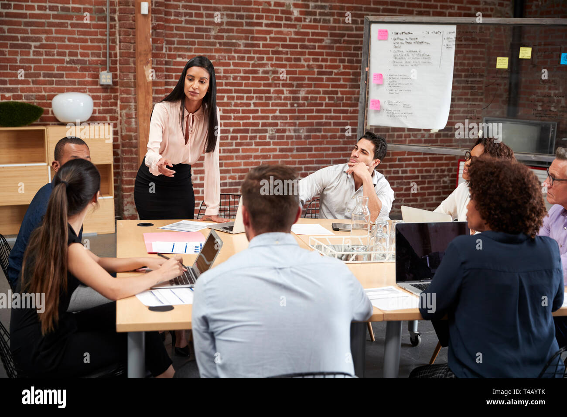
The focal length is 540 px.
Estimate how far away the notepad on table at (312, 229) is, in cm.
311.1
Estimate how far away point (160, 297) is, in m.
2.018
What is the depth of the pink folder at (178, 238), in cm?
286.1
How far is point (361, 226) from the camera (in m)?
2.924
